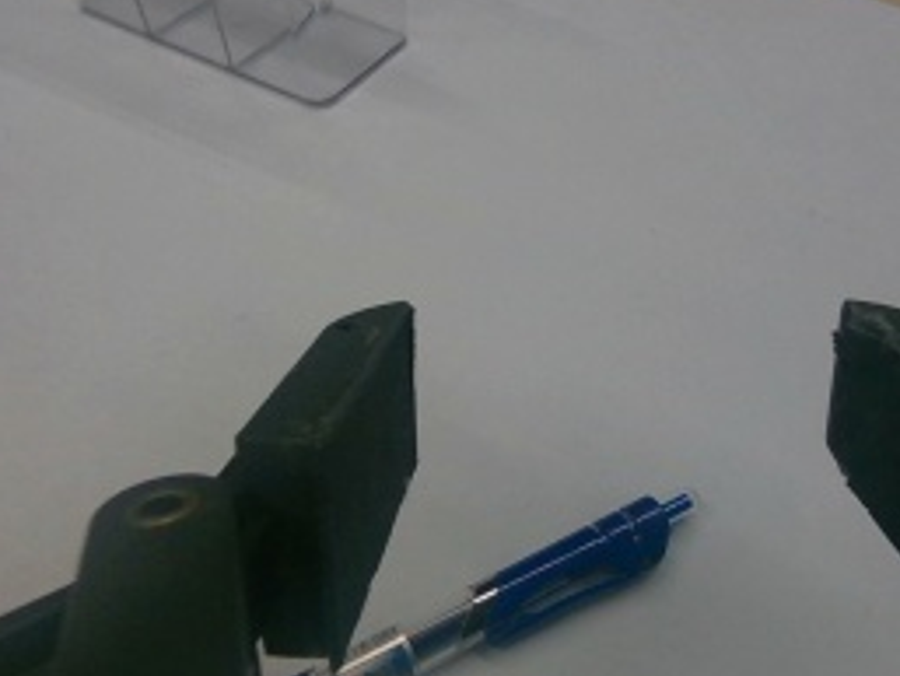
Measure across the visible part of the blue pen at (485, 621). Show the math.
True size ≈ 1.4 cm
Endpoints: (469, 589), (498, 645)
Size in pixels = √((498 - 469)² + (645 - 589)²) = 63 px
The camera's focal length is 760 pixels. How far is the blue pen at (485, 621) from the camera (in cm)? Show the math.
Depth = focal length × true size / size in pixels = 760 × 1.4 / 63 = 16.9 cm
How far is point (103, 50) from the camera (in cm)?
29.4
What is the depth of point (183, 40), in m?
0.290
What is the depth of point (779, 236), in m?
0.261
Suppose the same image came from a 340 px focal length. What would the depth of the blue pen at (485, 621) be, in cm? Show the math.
Depth = focal length × true size / size in pixels = 340 × 1.4 / 63 = 7.6 cm
